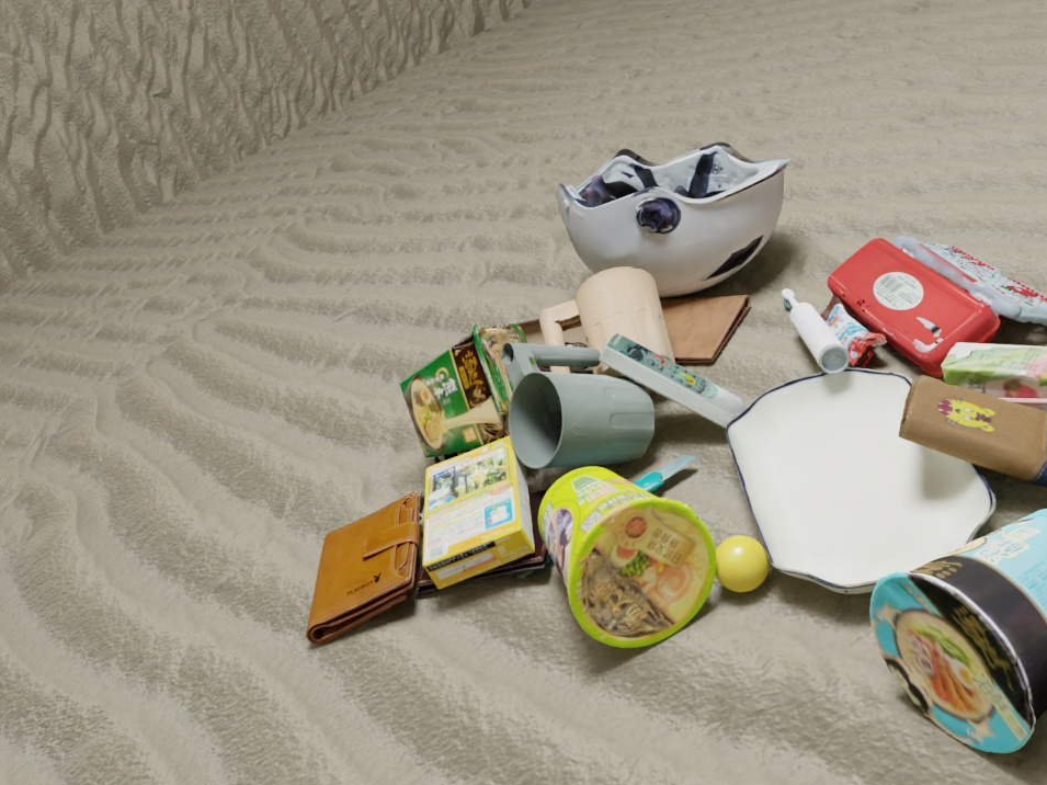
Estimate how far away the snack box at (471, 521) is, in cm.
85.6
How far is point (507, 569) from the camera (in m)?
0.846
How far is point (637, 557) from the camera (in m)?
0.693
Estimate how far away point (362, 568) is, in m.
0.859
